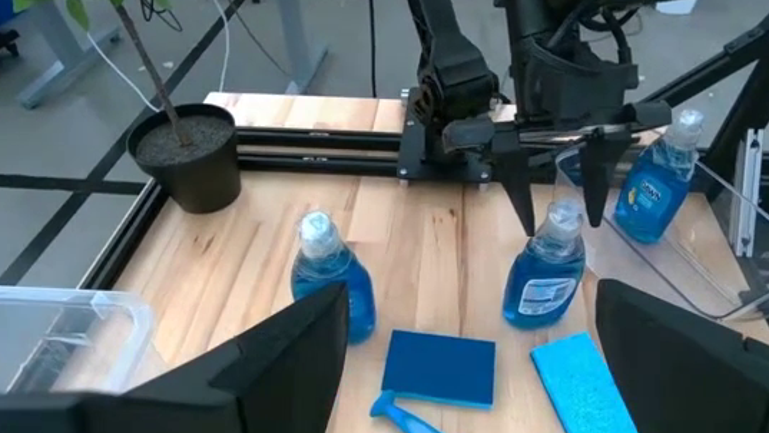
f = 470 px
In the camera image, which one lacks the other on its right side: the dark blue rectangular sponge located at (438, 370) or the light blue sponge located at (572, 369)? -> the light blue sponge
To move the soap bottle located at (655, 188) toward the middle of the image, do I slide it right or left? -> left
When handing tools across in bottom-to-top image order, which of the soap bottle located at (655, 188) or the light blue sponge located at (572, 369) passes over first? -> the light blue sponge
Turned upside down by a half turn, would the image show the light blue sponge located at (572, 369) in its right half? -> no
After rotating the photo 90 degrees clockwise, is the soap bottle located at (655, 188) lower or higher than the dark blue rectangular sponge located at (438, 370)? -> lower
